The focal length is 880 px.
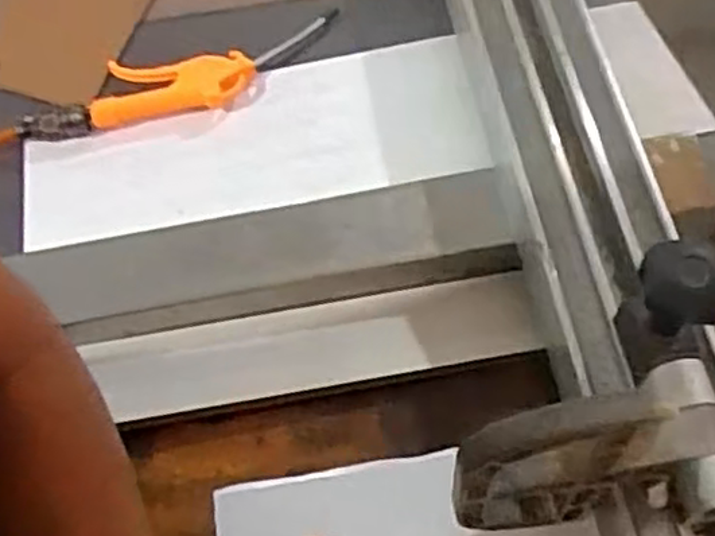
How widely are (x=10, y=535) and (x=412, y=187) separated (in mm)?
384

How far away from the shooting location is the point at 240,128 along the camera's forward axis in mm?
734

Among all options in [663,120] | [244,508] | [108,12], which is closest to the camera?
[244,508]

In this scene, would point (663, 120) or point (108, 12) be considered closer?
point (663, 120)

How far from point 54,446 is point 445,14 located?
0.53m

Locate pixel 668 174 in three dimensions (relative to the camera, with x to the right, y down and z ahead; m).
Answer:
(0.229, -0.069, 0.659)

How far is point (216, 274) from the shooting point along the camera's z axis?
630 millimetres

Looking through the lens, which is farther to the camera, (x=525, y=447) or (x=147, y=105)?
(x=147, y=105)

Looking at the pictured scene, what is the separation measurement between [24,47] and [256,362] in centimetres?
63.7

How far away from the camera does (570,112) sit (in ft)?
2.04

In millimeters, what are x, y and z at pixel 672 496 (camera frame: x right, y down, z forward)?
(165, 120, 466)

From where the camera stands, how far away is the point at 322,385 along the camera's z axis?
0.62 m

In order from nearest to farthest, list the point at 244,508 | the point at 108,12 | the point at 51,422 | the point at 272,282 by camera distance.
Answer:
the point at 51,422 < the point at 244,508 < the point at 272,282 < the point at 108,12

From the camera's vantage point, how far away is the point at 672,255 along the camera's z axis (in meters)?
0.45

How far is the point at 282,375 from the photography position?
619mm

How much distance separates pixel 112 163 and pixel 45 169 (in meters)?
0.06

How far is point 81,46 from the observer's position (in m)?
1.07

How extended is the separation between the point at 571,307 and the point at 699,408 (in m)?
0.11

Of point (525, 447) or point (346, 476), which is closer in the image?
point (525, 447)

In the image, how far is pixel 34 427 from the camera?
15.11 inches

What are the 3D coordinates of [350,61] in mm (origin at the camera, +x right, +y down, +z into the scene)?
(-6, -177, 758)

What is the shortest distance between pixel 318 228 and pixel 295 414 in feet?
0.45

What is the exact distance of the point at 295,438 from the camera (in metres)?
0.61
